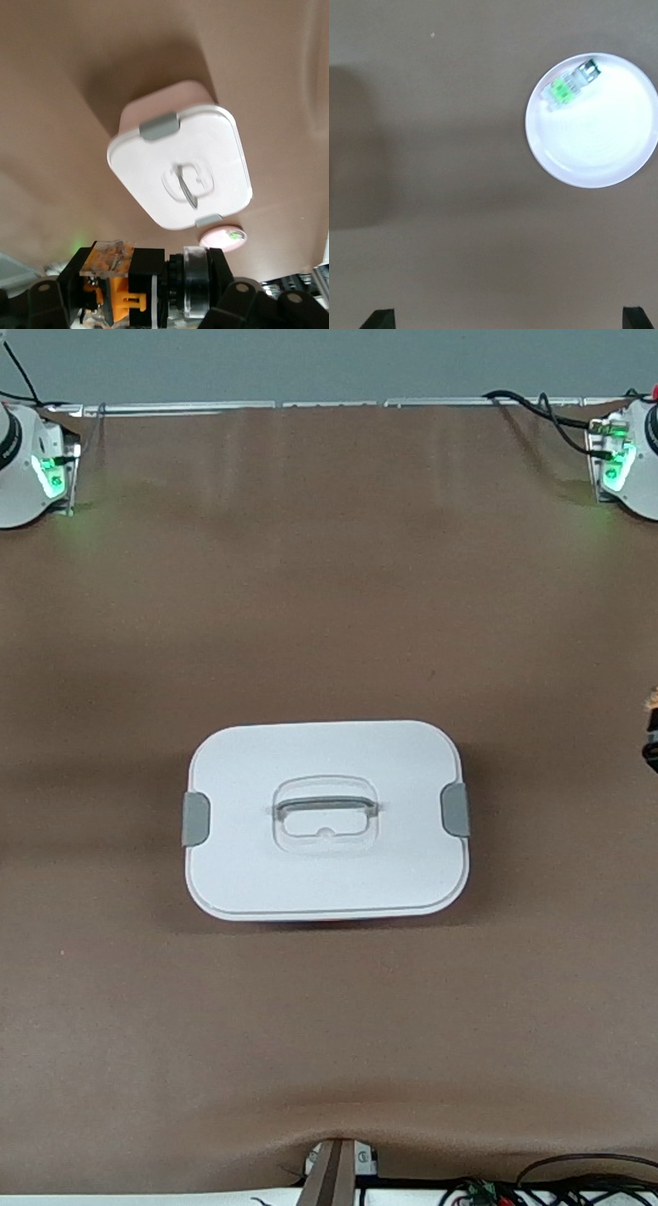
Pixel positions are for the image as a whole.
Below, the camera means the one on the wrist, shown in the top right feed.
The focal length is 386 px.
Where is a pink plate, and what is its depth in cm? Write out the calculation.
Position in the image: (607, 144)
Edge pixels: (594, 52), (594, 188)
Apparent span = 188 − 52 = 136 px
True span ≈ 18.6 cm
Depth = focal length × true span / apparent span = 386 × 18.6 / 136 = 52.8 cm
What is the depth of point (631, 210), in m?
0.571
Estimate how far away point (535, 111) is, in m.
0.545
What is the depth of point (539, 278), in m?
0.617
